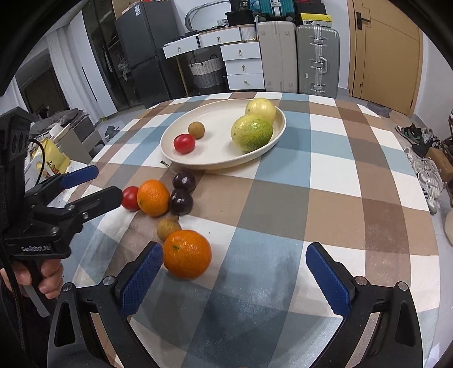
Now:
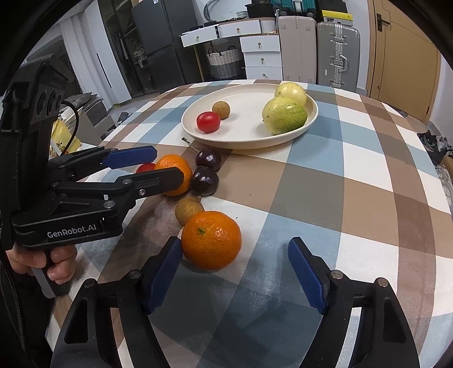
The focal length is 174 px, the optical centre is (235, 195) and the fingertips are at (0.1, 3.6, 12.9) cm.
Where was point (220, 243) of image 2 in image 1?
[191, 257]
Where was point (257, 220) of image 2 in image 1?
[226, 235]
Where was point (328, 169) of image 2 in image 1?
[294, 181]
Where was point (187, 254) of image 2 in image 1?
[167, 266]
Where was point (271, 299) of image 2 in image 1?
[241, 302]
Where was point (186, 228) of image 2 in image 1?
[165, 245]
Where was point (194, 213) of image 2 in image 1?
[171, 231]
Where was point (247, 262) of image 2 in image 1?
[218, 271]
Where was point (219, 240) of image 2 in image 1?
[190, 254]
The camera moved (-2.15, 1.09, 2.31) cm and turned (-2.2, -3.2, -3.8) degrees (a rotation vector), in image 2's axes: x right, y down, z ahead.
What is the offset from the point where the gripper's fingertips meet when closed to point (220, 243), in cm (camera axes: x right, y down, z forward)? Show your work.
Same point in image 1: (191, 257)
Lens distortion: too large to triangulate
Depth by eye ≈ 11.6 cm
Right of the camera = (x - centre x) × depth / focal length = (220 - 235) × 11.6 / 174 = -1.0 cm
Down from the camera = (y - centre y) × depth / focal length = (243 - 195) × 11.6 / 174 = 3.2 cm
Offset = (right, down, depth) - fingertips = (-1.0, 3.2, 11.6) - (0.1, 3.6, 12.9) = (-1.1, -0.4, -1.3) cm
Between the fingers? yes
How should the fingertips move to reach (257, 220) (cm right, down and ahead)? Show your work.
Same point in image 1: (226, 235)
Lens distortion: small
With the camera's turn undone = (226, 235) rotated by (2.2, 3.2, 3.8) degrees = (233, 228)
Parallax in x = 233 - 257 = -24 px
Pixels from centre = 233 - 235 = -2 px
Depth = (focal length × move right - pixels from centre × move ahead) / parallax = (174 × (-2.15) - (-2) × 2.31) / (-24) = (-374.1 - (-4.62)) / (-24) = -369.48 / (-24) = 15.4 cm
Right of the camera = (x - centre x) × depth / focal length = (257 - 235) × 15.4 / 174 = 1.9 cm
Down from the camera = (y - centre y) × depth / focal length = (220 - 195) × 15.4 / 174 = 2.2 cm
Offset = (right, down, depth) - fingertips = (1.9, 2.2, 15.4) - (0.1, 3.6, 12.9) = (1.8, -1.4, 2.5) cm
Between the fingers? no
